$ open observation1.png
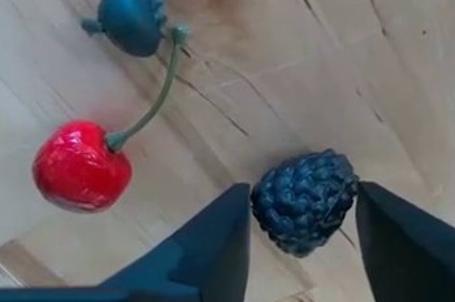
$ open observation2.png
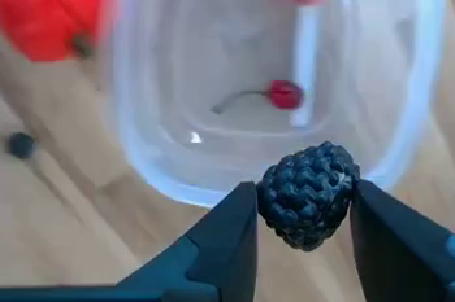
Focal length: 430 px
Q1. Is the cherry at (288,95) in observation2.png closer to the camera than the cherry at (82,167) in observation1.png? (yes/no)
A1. no

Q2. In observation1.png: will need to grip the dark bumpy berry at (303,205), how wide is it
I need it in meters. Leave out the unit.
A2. 0.027

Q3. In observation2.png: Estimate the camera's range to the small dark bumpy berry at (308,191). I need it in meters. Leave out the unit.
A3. 0.101

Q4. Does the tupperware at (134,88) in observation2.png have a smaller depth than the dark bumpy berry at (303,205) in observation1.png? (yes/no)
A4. no

